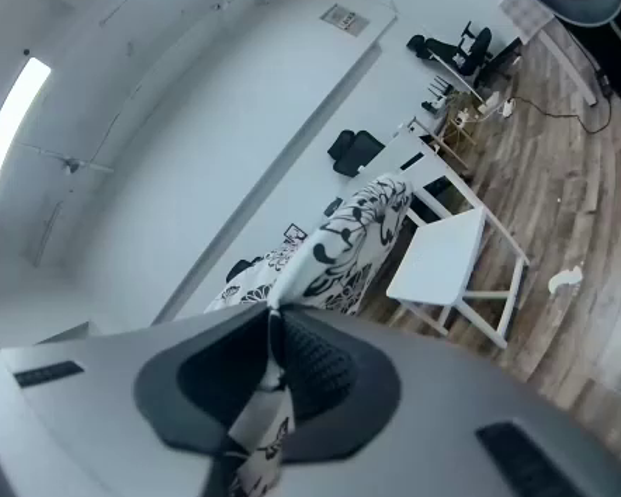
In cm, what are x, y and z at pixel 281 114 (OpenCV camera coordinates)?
(-27.0, -132.9, 183.7)

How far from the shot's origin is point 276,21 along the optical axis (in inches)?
63.80

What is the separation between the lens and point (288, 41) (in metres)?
1.68

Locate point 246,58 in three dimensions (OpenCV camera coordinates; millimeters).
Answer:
(-679, -2090, 1707)

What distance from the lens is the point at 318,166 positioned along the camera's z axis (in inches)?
77.96

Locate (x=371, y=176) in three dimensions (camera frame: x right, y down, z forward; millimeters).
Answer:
(300, -337, 972)

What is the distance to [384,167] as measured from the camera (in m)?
0.88

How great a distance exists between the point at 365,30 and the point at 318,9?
26.47 inches

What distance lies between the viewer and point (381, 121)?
1907 millimetres

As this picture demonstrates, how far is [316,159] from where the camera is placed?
1970 mm

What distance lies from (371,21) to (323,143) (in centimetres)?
173.8

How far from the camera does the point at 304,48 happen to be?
1.70 meters

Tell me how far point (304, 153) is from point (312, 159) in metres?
0.10

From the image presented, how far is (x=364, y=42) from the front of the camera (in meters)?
1.69

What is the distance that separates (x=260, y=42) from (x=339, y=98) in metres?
1.18

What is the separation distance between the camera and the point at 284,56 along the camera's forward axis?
171.8cm
